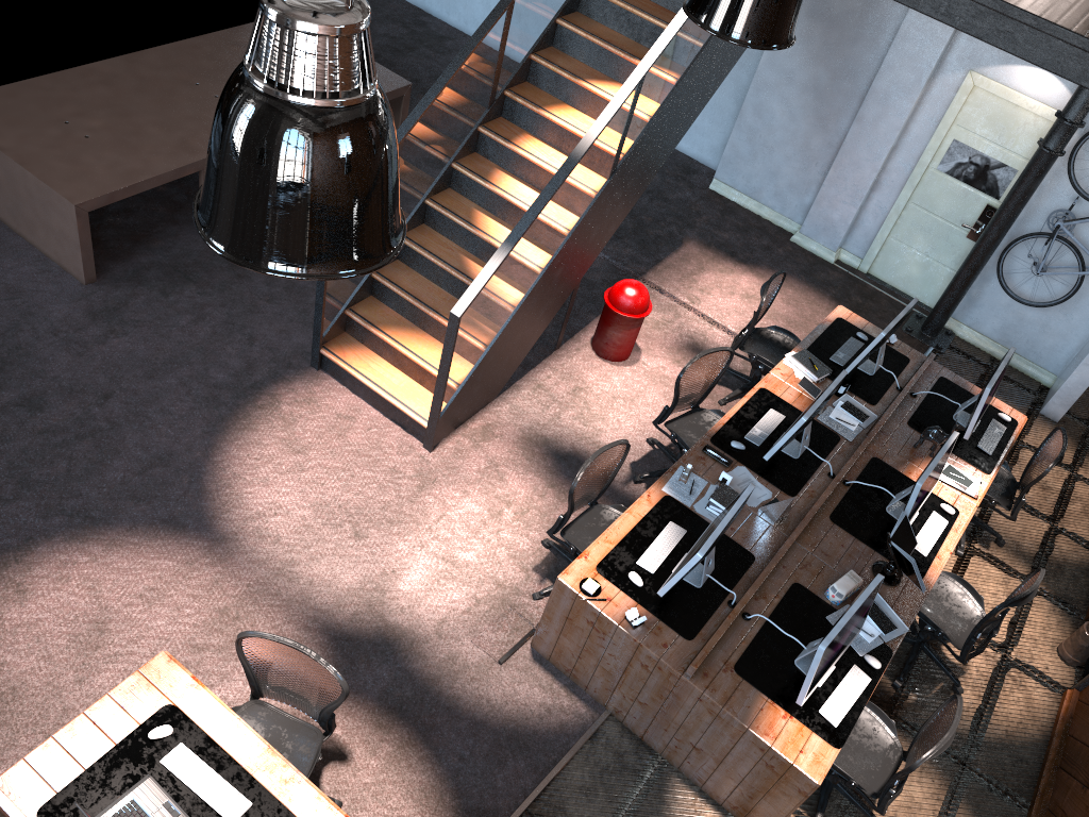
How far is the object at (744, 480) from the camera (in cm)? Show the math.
Opposite edges: (732, 469), (764, 502)
Actual span ≈ 30.4 cm
Span in the image = √((764 − 732)² + (502 − 469)²) = 46 px
Focal length ≈ 940 px
Distance = focal length × actual span ÷ span in the image = 940 × 30.4 ÷ 46 = 621.2 cm
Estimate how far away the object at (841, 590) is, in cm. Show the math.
Opposite edges: (856, 573), (828, 601)
Actual span ≈ 24.5 cm
Span in the image = √((856 − 828)² + (601 − 573)²) = 40 px
Distance = focal length × actual span ÷ span in the image = 940 × 24.5 ÷ 40 = 575.8 cm
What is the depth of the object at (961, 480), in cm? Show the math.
Opposite edges: (943, 466), (982, 486)
Actual span ≈ 31.7 cm
Span in the image = √((982 − 943)² + (486 − 466)²) = 44 px
Distance = focal length × actual span ÷ span in the image = 940 × 31.7 ÷ 44 = 677.2 cm
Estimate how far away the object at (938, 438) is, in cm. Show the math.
Opposite edges: (929, 455), (962, 425)
Actual span ≈ 32.1 cm
Span in the image = √((962 − 929)² + (455 − 425)²) = 45 px
Distance = focal length × actual span ÷ span in the image = 940 × 32.1 ÷ 45 = 670.5 cm
